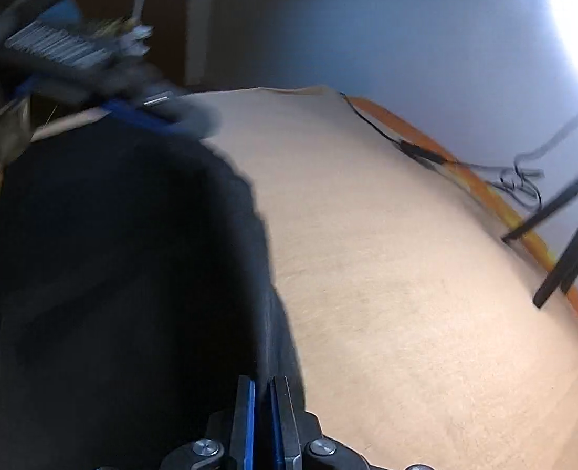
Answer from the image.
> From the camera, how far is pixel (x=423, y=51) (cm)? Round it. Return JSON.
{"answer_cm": 46}
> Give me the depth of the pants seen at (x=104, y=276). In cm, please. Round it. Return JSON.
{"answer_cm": 18}
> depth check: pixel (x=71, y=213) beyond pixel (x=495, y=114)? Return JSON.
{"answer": false}
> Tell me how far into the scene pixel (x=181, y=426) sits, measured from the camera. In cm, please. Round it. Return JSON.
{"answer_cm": 12}
